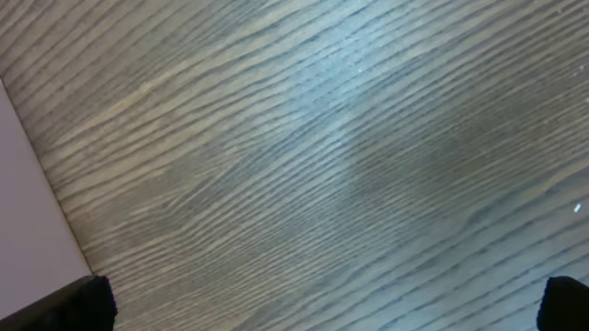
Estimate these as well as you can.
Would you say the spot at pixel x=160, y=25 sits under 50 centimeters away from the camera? Yes.
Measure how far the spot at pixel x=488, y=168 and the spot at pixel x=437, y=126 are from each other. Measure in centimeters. I'd say 3.8 centimeters.
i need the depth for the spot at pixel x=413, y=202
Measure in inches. Close to 10.3 inches.
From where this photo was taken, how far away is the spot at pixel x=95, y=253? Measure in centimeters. About 32.1 centimeters.
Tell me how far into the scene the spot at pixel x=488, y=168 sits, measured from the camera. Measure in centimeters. It's roughly 24.8 centimeters from the lens.
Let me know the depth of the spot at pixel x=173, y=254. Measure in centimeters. 30.7 centimeters or so.
